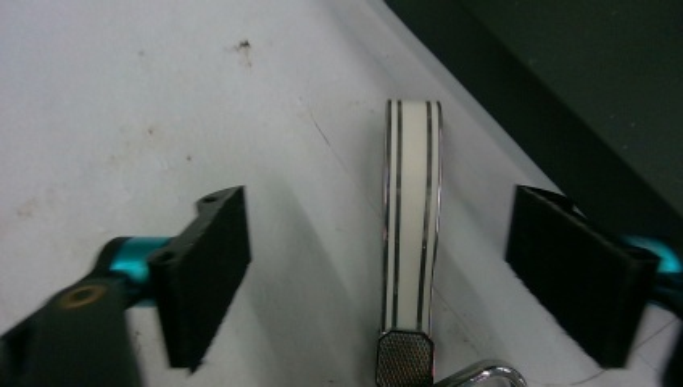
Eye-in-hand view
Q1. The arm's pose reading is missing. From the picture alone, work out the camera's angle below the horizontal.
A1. ~74 deg

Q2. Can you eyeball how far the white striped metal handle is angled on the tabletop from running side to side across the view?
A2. ~85 deg

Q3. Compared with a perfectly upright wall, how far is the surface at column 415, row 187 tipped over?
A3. ~83 deg

